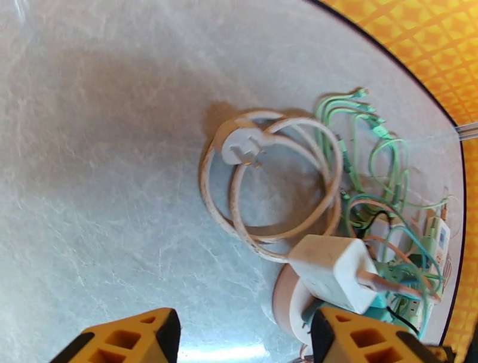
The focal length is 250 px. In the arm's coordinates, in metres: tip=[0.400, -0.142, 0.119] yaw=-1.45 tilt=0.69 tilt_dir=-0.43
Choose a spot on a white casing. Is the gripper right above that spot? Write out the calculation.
White casing: at (327, 262)
Going straight down, the gripper lands at: (187, 265)
Gap right in the picture ≈ 0.055 m
Gap up in the picture ≈ 0.013 m
Picture right, in the arm's axes = (cos(yaw), sin(yaw)) = (cos(-1.45), sin(-1.45)) = (0.121, -0.993)
Picture up, in the arm's axes = (-sin(yaw), cos(yaw)) = (0.993, 0.121)
Move = gap right · picture right + gap up · picture up = 0.055 · (0.121, -0.993) + 0.013 · (0.993, 0.121) = (0.020, -0.053) m
New position = tip + move = (0.400, -0.142) + (0.020, -0.053) = (0.420, -0.195) m
Distance to move = √(0.020² + (-0.053)²) = 0.057 m
Lined up (within 0.02 m)? 0.057 ≥ 0.02, so no
